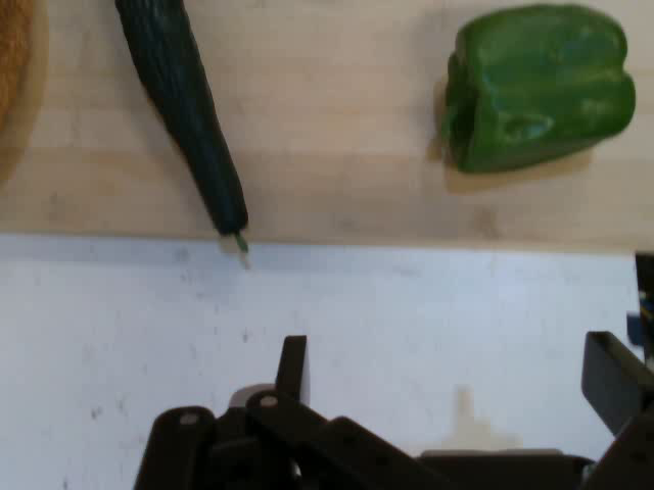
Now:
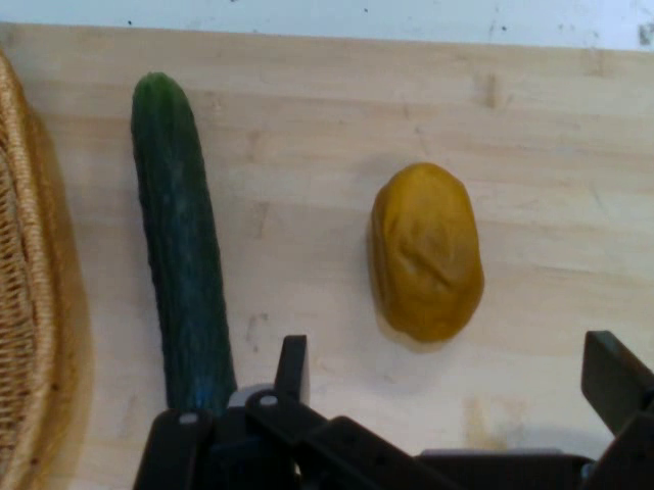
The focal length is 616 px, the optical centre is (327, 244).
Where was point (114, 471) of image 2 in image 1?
[83, 100]
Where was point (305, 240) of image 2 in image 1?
out of view
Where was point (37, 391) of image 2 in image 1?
out of view
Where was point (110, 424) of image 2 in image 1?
[73, 64]
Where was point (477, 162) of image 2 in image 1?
out of view
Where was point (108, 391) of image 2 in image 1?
[67, 38]
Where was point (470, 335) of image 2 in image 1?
out of view
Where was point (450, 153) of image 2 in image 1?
out of view
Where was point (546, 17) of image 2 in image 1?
out of view
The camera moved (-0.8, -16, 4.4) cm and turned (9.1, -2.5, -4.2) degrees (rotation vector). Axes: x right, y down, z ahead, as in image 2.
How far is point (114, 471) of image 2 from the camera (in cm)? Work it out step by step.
In image 1: (83, 100)
Lens distortion: small
Without the rotation = (83, 100) rotated by (-9.1, 2.5, 4.2) degrees = (127, 186)
Shift in y = 186 - 471 = -285 px
Pixels from centre = 186 - 244 = -58 px
Depth = (focal length × move down - pixels from centre × move ahead) / shift = (616 × (-16) - (-58) × 4.4) / (-285) = (-9856 - (-255.2)) / (-285) = -9600.8 / (-285) = 33.7 cm
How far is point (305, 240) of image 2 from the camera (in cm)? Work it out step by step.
In image 1: out of view, so can't triangulate
Depth by eye ≈ 38.4 cm
